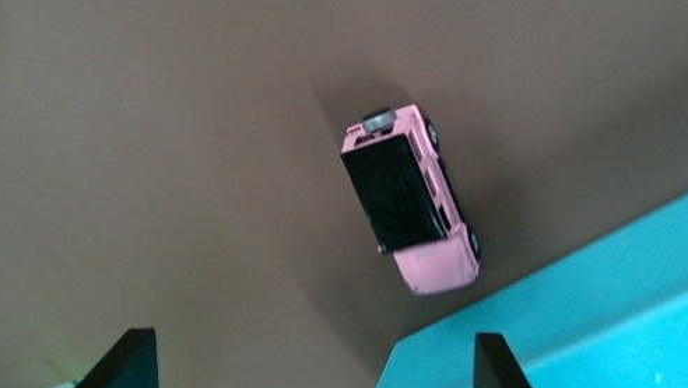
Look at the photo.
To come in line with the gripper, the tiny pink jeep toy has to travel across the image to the left.
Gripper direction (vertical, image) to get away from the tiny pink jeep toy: down.
